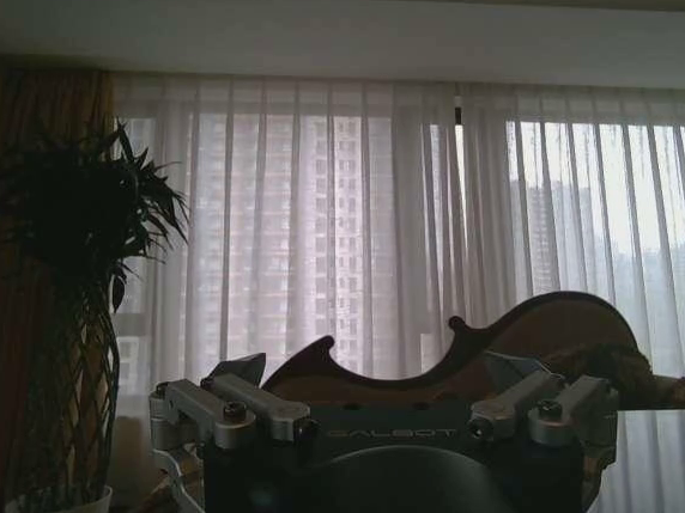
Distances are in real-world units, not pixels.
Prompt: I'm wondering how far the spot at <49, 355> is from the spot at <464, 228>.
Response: 2.05 meters

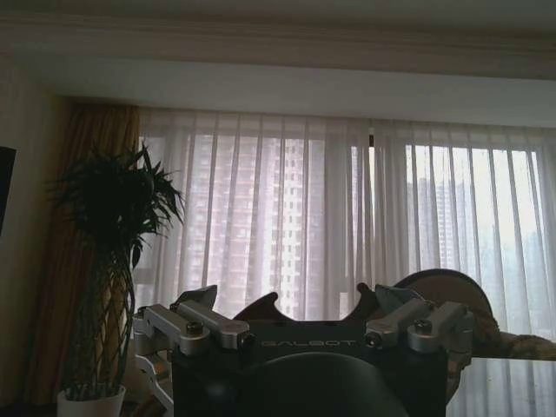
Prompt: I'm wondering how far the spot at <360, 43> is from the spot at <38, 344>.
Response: 2.90 meters

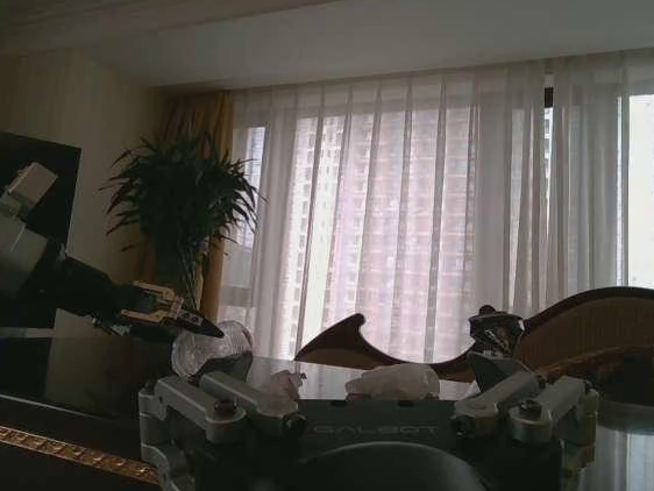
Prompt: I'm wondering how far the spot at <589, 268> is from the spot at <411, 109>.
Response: 1.30 meters

